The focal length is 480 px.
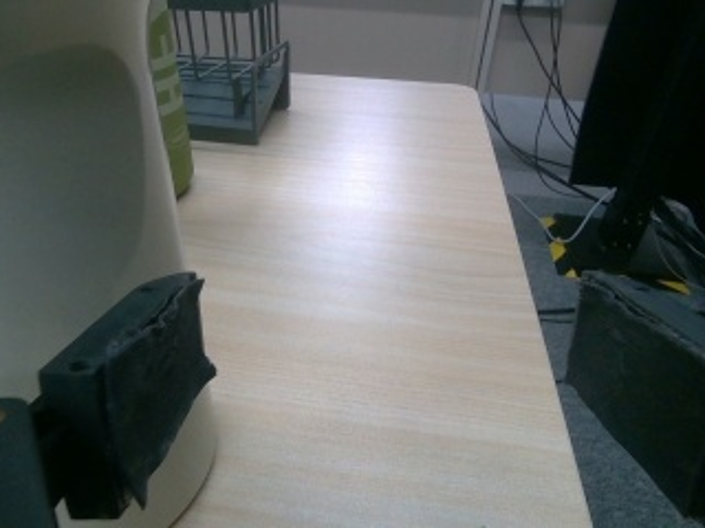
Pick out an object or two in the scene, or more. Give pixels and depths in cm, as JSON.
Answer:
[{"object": "green bottle", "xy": [170, 108], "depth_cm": 26.8}]

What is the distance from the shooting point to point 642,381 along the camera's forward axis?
7.7 centimetres

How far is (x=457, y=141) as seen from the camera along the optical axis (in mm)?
400

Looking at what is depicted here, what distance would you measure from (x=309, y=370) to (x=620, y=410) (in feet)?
0.423

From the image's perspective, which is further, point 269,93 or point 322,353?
point 269,93

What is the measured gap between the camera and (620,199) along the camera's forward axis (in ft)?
4.539

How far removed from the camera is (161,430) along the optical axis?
75mm

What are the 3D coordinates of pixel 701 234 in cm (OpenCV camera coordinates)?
(94.5, -8.1, 130.7)

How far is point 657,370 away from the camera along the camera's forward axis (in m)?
0.074

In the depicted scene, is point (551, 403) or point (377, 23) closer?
point (551, 403)

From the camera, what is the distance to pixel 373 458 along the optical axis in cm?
16.3

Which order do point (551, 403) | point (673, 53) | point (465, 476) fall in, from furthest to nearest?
1. point (673, 53)
2. point (551, 403)
3. point (465, 476)

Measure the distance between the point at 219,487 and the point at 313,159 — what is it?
0.846 feet

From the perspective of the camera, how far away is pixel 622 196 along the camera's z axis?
1.378 meters

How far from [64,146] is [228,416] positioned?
0.117 m

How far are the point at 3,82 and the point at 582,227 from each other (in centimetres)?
159.8

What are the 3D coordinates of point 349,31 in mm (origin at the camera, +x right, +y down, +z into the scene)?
(-12, -772, 1585)

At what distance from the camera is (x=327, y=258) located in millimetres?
256
